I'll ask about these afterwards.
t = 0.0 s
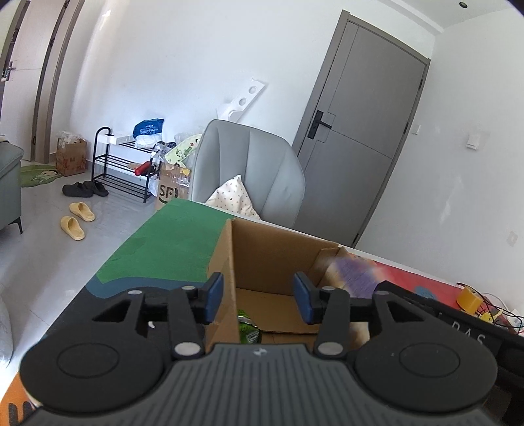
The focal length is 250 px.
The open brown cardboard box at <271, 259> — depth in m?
The camera is 0.29m from the open brown cardboard box at <271, 259>.
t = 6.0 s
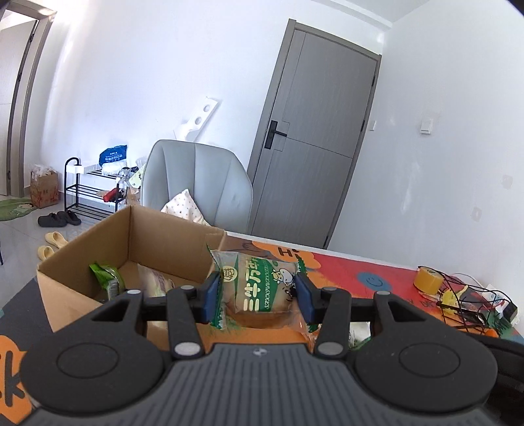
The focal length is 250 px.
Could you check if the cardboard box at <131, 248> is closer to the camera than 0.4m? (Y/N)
Y.
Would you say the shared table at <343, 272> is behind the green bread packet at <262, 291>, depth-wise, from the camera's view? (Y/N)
Y.
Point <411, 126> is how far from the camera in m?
Roughly 1.19m from the viewpoint.
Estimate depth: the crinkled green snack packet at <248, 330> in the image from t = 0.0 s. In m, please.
Close to 0.20m.
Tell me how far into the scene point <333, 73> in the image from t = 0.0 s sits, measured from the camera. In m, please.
1.53m.
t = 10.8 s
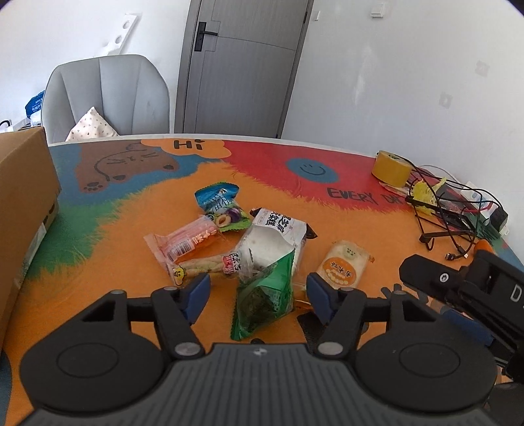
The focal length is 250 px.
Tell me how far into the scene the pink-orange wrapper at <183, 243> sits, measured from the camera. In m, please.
Roughly 0.19m.
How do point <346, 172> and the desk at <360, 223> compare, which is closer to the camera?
The desk at <360, 223> is in front.
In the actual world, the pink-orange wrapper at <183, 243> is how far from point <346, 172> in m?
Looks like 0.34m.
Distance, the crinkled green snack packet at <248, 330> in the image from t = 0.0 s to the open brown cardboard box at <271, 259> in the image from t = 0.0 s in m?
~0.11m
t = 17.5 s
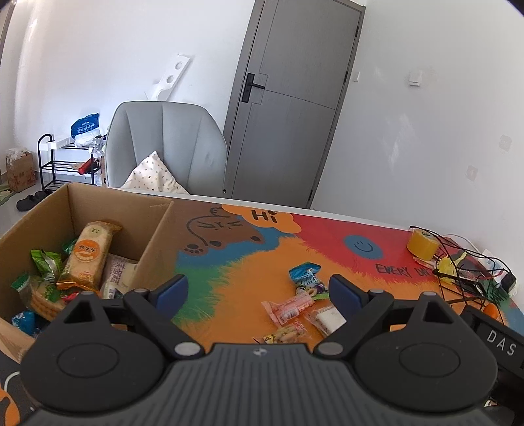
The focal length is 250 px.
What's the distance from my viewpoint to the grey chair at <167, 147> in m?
Approximately 0.82m.
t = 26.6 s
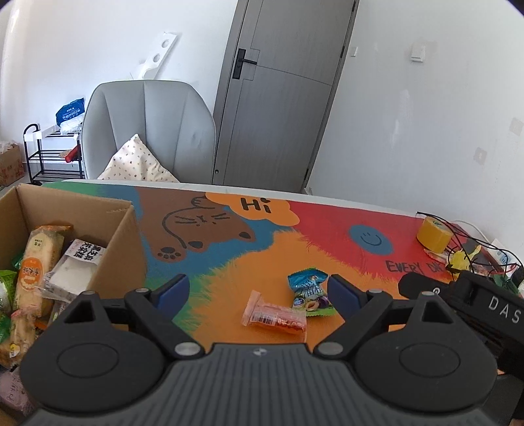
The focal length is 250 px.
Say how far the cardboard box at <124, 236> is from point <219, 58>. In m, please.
About 1.66m.
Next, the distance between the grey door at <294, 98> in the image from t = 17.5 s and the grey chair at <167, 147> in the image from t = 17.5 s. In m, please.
Just about 1.23m.
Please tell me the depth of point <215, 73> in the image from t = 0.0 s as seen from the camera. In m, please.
Approximately 1.59m.
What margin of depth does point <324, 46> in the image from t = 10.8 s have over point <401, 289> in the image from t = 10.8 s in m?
Roughly 0.99m.
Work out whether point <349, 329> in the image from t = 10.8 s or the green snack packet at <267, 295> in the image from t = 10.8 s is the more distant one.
Probably the green snack packet at <267, 295> in the image from t = 10.8 s.
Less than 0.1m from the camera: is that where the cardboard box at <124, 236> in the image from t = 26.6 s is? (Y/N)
N.
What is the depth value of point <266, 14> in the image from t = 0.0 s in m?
Maybe 1.37m.
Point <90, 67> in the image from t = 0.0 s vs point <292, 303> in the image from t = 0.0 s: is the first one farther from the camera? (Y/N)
Y.
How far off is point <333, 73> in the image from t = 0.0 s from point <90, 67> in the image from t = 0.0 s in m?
That's roughly 2.18m.
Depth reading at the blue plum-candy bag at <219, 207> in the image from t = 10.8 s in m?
Looks like 0.23m.
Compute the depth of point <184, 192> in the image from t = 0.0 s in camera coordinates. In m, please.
Maybe 1.63m.
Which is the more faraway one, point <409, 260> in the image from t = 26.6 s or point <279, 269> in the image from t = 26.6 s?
My answer is point <409, 260> in the image from t = 26.6 s.
